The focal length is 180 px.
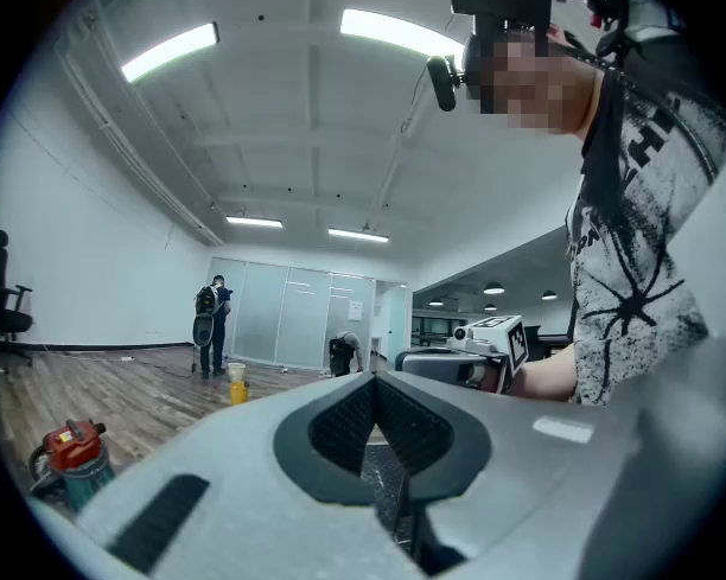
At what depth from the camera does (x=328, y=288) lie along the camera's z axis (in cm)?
446.1

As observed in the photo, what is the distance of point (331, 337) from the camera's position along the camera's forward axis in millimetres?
4243

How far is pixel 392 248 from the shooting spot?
494.6 centimetres

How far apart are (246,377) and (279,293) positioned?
6.989 feet

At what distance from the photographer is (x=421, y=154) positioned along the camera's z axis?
2421 millimetres

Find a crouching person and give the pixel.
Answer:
[341,355]

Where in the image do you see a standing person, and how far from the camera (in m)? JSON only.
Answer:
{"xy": [218, 330], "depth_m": 2.662}

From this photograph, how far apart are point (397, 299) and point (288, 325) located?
3.035 m

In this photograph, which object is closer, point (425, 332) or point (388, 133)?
point (388, 133)

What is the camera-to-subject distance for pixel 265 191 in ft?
11.387

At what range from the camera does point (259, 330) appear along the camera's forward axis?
3.978m

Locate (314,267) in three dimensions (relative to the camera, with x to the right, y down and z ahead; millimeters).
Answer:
(-1235, -577, 4498)

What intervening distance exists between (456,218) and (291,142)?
324.2 cm

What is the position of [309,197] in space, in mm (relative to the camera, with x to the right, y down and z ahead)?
(-1214, -2054, 3635)

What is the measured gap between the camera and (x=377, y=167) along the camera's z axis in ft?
9.219

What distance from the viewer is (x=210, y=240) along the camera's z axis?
12.329ft

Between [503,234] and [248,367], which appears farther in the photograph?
[248,367]

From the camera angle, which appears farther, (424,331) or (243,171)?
(424,331)

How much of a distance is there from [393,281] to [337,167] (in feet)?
10.033
